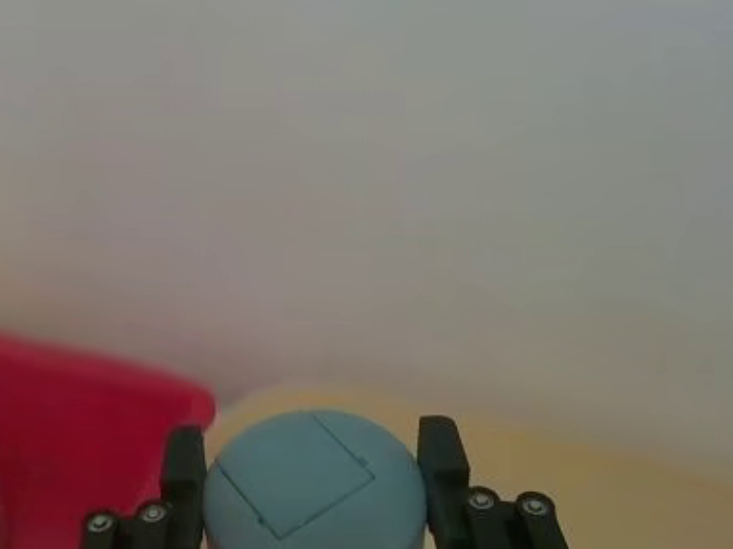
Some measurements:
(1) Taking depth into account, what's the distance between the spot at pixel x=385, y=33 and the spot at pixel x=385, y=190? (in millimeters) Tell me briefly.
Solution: Approximately 70 mm.
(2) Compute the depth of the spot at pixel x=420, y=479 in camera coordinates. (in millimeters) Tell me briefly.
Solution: That's 161 mm.
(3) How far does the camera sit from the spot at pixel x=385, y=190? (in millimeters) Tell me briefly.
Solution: It's 345 mm away.
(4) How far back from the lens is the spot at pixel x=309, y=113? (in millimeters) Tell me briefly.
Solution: Looks like 336 mm.
